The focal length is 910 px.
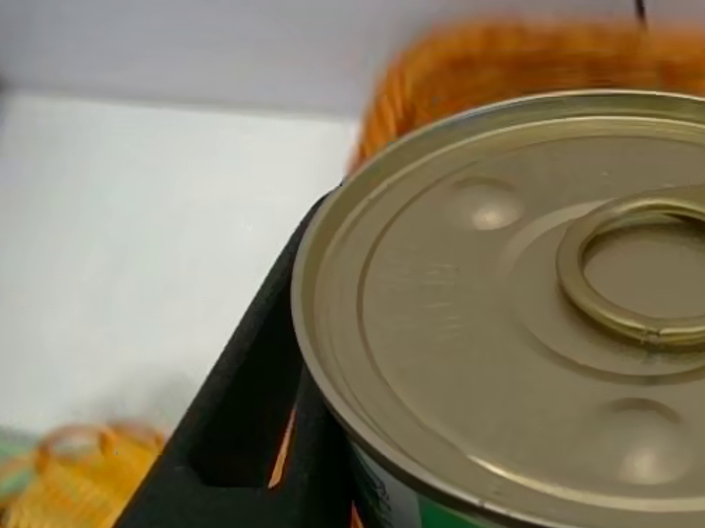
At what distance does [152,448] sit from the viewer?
13.33 inches

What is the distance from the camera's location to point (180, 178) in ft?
1.43

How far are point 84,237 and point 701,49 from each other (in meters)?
0.29

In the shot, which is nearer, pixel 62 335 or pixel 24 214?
pixel 62 335

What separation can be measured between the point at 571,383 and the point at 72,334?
37.7 centimetres

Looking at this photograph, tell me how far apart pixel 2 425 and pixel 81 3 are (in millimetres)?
181

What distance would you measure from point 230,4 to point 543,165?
274 millimetres

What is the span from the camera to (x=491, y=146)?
104mm

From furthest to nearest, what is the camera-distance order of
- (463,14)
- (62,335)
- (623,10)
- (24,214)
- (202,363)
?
(24,214), (62,335), (202,363), (463,14), (623,10)

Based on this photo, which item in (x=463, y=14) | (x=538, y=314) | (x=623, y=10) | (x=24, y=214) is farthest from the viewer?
(x=24, y=214)

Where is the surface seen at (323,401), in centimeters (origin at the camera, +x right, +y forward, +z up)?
(-0.2, 9.0, -1.3)

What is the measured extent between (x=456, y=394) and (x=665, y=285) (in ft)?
0.08

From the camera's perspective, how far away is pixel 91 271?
0.44 metres

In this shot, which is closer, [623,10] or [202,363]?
[623,10]

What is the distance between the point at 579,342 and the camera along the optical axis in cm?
8.1

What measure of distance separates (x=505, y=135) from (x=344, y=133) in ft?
1.02

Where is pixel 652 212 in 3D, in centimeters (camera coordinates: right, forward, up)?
(3.1, 9.1, 0.5)

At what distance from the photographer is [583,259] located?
3.47 inches

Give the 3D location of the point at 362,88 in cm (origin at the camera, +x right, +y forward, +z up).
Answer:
(0.6, 39.1, 7.4)

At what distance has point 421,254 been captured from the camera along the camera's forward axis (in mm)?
93

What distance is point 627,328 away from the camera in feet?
0.26

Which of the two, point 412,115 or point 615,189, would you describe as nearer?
point 615,189

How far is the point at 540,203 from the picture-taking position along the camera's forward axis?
9.6cm
